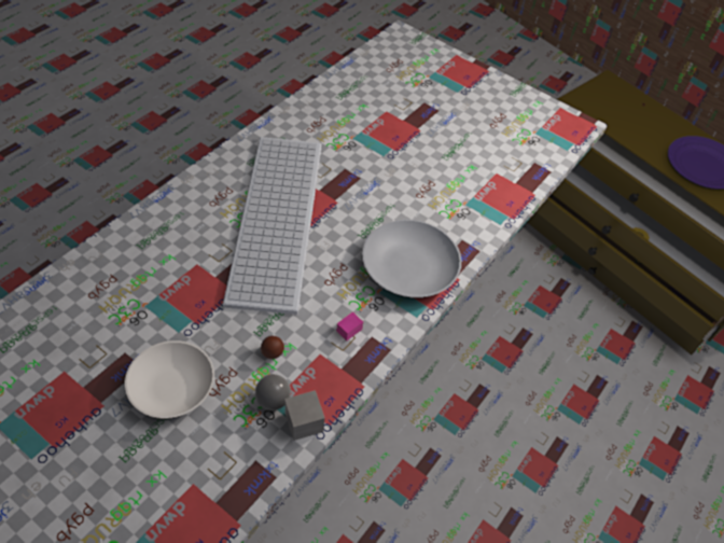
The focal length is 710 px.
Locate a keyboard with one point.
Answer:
(275, 228)

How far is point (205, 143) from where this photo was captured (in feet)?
9.241

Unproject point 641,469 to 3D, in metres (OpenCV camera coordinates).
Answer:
(0.835, 0.590, 2.114)

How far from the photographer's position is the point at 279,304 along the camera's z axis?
48.65 inches

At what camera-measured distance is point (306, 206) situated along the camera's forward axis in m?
1.379

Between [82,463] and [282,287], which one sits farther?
[282,287]

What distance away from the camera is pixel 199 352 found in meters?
1.150

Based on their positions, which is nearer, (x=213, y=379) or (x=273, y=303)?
(x=213, y=379)

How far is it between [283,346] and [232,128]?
74.56 inches

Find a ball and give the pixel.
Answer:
(272, 391)

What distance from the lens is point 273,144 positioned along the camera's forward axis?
1477mm

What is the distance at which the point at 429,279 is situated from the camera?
1.309 m

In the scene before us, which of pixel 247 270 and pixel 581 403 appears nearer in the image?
pixel 247 270

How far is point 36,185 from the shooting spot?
8.562ft

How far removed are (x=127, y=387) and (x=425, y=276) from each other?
1.816 feet

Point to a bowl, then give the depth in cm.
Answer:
[169,379], 114.1 cm

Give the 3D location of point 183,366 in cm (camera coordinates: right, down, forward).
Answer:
(-29.2, 15.6, 115.7)

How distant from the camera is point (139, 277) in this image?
4.149 ft

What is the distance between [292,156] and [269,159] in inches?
1.86

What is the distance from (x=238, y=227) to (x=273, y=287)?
0.553ft
